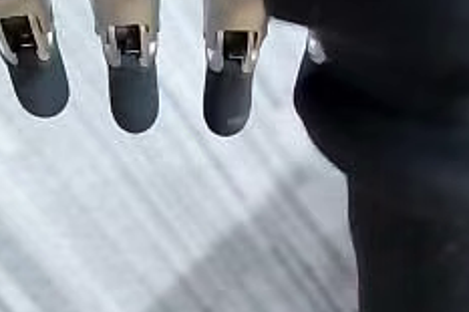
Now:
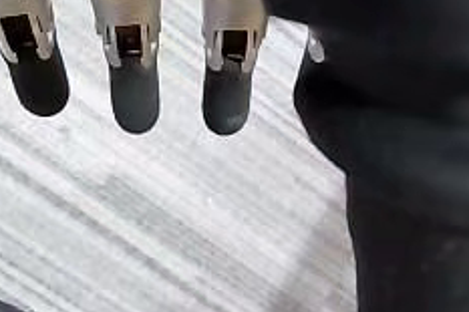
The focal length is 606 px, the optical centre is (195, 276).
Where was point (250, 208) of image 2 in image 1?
[105, 261]
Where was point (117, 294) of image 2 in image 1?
out of view
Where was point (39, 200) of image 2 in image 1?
out of view
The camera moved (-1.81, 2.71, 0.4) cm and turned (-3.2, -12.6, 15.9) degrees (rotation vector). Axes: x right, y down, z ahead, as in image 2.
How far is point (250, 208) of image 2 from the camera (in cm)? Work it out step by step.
Match in image 1: (105, 261)
Lens distortion: small
Corrected for the turn = (105, 261) rotated by (3.2, 12.6, -15.9) degrees = (232, 234)
Parallax in y = 234 - 208 = 26 px
Pixels from centre = 234 - 276 = -42 px
Depth = (focal length * move down - pixels from centre * move ahead) / parallax = (606 * 2.71 - (-42) * 0.4) / 26 = (1642.26 - (-16.8)) / 26 = 1659.06 / 26 = 63.8 cm
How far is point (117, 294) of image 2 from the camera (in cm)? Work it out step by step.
Match in image 1: out of view, so can't triangulate
Depth ~ 60.1 cm
